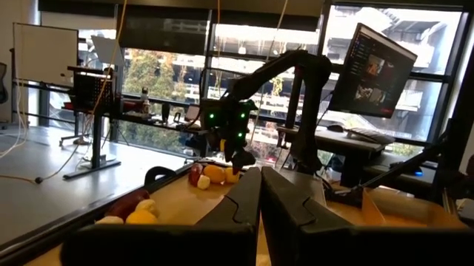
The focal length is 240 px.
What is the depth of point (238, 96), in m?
0.607
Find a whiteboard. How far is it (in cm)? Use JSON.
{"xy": [45, 44], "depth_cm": 334.8}
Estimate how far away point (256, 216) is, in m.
0.065
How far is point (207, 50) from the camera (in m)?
3.313
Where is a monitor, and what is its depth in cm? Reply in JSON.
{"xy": [379, 62], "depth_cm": 106.5}
